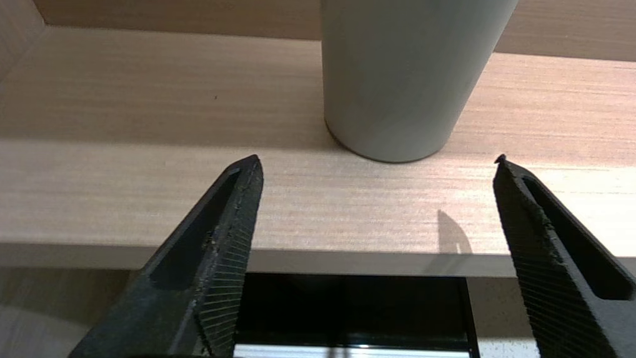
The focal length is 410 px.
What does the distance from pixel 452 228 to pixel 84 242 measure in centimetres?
13.8

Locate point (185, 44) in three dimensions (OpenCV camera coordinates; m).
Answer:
(-0.078, -0.079, 0.248)

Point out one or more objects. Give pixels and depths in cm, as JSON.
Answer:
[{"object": "cup", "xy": [408, 54], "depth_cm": 14.0}]

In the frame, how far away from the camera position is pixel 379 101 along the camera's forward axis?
16.1 cm

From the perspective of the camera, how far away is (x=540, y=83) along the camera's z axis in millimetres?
244

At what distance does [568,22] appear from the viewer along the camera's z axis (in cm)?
25.3

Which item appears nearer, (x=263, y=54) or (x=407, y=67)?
(x=407, y=67)

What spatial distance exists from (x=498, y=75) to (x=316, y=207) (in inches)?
6.25

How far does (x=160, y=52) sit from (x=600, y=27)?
27.7 cm

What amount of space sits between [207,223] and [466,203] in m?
0.115

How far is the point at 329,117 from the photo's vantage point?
0.621 ft

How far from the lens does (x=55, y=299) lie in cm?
28.8

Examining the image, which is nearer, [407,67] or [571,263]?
[571,263]

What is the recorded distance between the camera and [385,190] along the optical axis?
17.3 cm

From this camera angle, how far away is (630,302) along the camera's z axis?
0.071m

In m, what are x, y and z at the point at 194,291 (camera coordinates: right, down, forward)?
(-0.023, 0.022, 0.079)

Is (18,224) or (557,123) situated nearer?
(18,224)

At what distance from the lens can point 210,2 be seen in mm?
251
